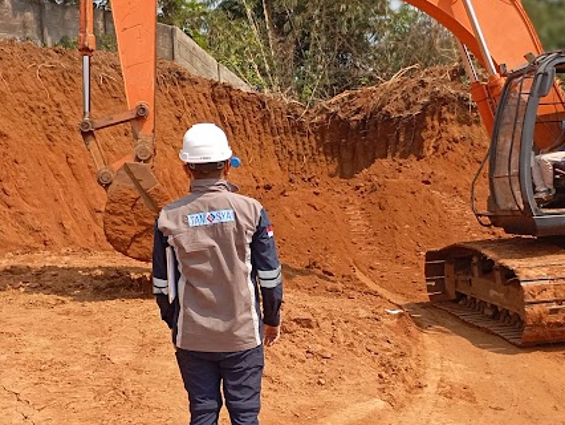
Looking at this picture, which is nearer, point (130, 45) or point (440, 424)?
point (440, 424)

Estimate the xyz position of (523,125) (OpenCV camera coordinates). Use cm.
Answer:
(206, -74, 860)

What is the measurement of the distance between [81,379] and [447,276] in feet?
15.4

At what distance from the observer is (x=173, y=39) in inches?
610

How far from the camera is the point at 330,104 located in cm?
1594

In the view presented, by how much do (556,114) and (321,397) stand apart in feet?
12.8

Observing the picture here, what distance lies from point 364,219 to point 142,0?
583 centimetres

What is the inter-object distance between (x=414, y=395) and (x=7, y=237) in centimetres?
688

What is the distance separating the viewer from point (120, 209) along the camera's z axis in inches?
382

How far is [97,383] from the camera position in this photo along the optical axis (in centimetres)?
669

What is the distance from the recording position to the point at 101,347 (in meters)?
7.46

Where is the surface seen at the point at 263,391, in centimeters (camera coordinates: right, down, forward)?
(-13, 117, 667)

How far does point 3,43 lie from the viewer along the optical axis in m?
13.8

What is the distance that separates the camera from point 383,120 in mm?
15656

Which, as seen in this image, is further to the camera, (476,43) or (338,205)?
(338,205)

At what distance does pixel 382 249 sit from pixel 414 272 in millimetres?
891

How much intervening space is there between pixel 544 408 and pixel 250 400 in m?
2.95

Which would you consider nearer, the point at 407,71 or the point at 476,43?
the point at 476,43

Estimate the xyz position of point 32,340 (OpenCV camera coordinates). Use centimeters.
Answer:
(-186, 95, 761)

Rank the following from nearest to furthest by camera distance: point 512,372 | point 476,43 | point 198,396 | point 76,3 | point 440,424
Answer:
point 198,396 < point 440,424 < point 512,372 < point 476,43 < point 76,3

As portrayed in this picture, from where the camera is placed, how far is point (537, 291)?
26.3 ft

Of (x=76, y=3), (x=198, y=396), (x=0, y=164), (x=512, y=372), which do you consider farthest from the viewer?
(x=76, y=3)

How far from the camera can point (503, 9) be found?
31.8 ft
